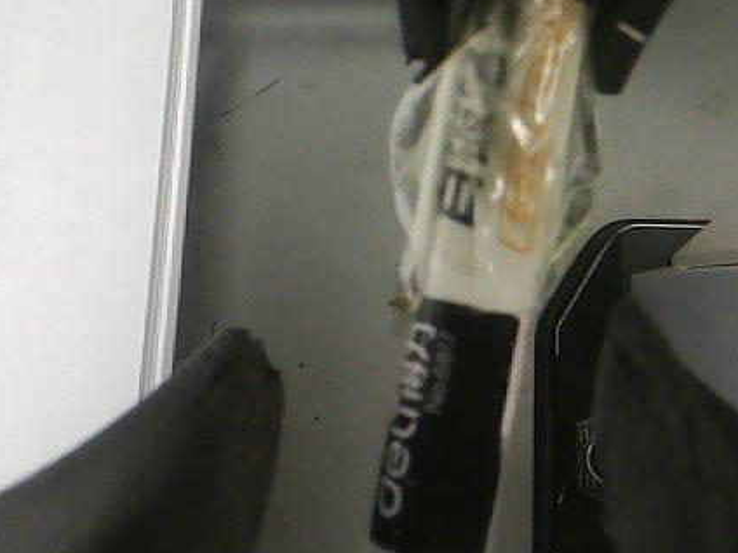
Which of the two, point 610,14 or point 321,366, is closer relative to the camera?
point 610,14

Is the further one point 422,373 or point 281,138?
point 281,138

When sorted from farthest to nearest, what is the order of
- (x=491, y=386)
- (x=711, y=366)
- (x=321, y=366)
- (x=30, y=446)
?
(x=321, y=366)
(x=711, y=366)
(x=30, y=446)
(x=491, y=386)

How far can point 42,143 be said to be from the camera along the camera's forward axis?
0.390 m

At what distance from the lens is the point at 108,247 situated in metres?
0.414

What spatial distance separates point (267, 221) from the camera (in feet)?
3.763

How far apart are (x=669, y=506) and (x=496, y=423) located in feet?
0.068

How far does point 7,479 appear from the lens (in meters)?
0.371

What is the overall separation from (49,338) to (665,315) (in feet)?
1.961

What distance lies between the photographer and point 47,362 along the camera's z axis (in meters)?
0.387

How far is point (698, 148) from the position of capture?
110.9cm

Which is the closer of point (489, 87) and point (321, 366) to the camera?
point (489, 87)

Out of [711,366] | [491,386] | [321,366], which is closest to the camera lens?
[491,386]

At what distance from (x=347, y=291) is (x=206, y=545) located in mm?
1021

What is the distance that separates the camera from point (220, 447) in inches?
4.13

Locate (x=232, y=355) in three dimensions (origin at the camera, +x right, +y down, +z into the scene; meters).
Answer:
(-0.017, 0.010, 0.114)

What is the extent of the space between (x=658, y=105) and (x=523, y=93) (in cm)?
110.9

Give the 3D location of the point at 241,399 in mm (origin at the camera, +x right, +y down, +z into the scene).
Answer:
(-16, 15, 113)

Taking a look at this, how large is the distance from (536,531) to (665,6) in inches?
39.42

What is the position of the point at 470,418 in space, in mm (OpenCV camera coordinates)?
(12, 16, 100)

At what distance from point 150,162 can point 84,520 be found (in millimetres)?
376

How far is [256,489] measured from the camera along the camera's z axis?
0.120 m

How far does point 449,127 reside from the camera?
0.348 ft
